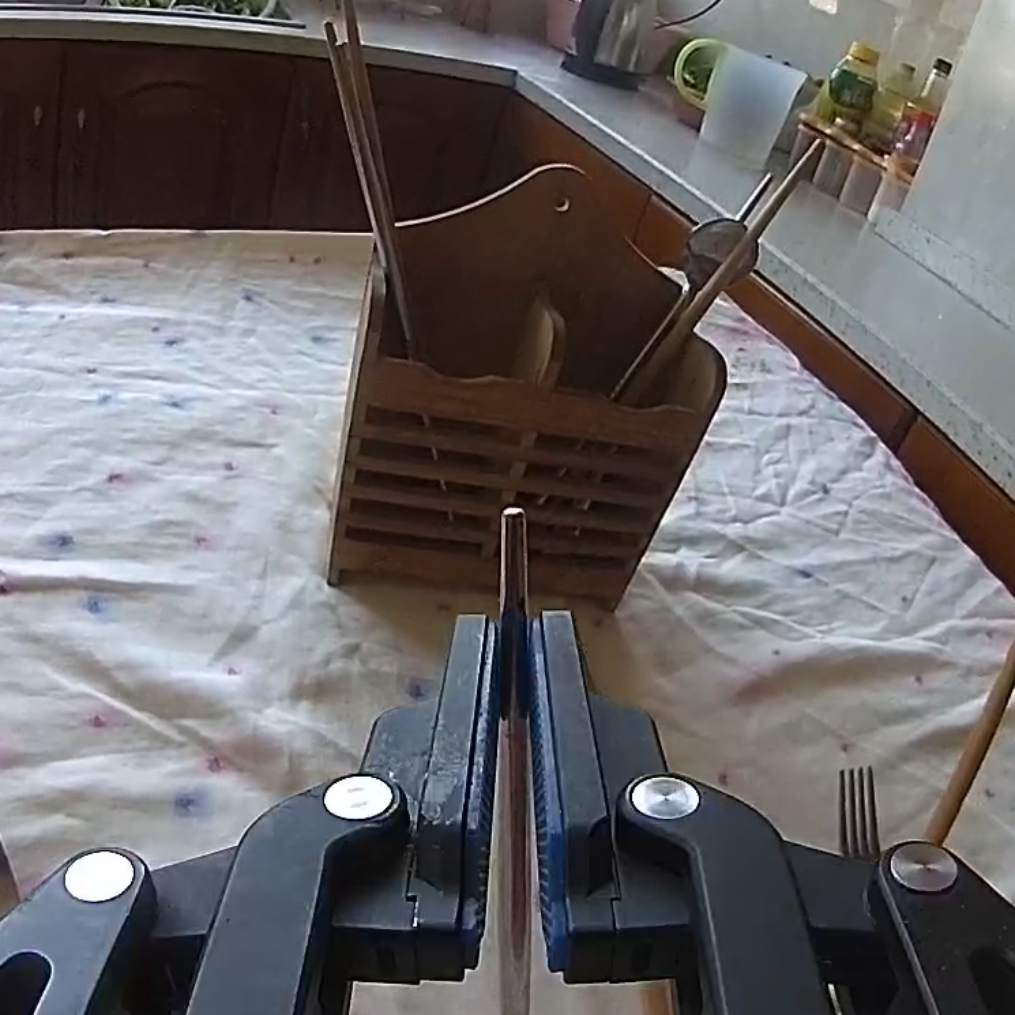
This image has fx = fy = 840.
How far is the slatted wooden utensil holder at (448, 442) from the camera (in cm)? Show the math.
Actual size ~ 14.9 cm
Opposite edges: (353, 363), (716, 404)
Size in the image = sqrt((716 - 353)**2 + (404 - 363)**2) = 365 px
Distance = focal length * actual size / size in the image = 840 * 14.9 / 365 = 34.3 cm
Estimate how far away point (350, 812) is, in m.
0.074
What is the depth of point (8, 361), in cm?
42.7
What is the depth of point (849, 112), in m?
1.272
